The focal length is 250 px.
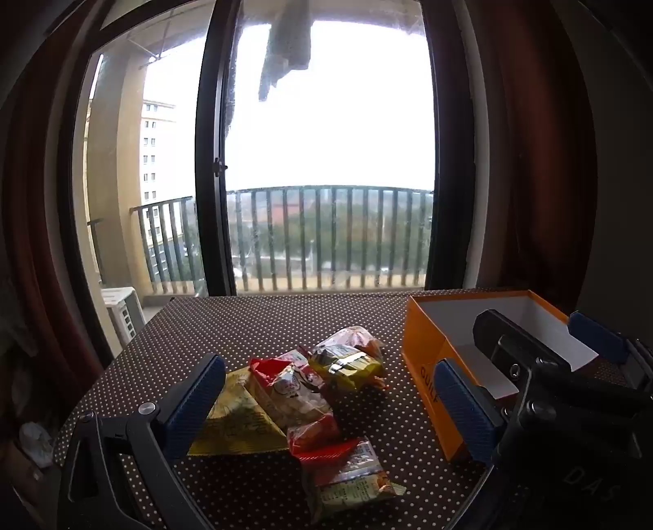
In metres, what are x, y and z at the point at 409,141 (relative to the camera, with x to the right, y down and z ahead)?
(0.257, -0.468, 0.707)

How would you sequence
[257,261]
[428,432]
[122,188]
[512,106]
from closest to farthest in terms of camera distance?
1. [428,432]
2. [512,106]
3. [257,261]
4. [122,188]

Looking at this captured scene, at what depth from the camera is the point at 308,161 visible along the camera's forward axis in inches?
28.48

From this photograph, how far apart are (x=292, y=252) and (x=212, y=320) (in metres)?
0.39

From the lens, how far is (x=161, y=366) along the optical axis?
1.248ft

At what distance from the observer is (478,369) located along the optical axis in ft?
1.14

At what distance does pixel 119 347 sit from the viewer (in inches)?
40.15

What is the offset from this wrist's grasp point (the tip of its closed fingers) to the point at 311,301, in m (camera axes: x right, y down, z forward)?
(-0.049, 0.009, 0.521)

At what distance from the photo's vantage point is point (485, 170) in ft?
1.76

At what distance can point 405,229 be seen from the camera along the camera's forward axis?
83.8 cm

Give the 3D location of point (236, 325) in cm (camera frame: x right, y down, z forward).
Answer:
(-20.6, 9.1, 52.8)

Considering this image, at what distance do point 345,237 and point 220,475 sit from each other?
0.76m

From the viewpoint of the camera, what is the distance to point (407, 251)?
0.88 m

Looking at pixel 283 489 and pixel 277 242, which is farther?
pixel 277 242

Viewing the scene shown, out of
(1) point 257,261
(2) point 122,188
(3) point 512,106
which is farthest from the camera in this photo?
(2) point 122,188

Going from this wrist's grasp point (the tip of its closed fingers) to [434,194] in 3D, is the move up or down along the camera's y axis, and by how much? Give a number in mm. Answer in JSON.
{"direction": "up", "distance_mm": 312}

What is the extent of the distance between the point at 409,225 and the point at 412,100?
17.41 inches

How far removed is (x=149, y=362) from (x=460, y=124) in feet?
3.18

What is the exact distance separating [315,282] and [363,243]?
0.22 metres

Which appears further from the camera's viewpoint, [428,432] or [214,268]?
[214,268]

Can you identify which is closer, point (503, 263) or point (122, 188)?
point (503, 263)

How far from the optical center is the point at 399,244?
0.86 meters

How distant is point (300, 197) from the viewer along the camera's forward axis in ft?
2.54

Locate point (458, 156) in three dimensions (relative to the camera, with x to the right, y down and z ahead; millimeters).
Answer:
(381, -381, 616)

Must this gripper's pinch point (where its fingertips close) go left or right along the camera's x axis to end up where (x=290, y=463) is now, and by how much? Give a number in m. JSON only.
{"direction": "left", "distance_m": 0.046}

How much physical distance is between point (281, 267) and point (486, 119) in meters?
0.80

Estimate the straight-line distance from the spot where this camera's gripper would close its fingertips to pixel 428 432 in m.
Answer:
0.24
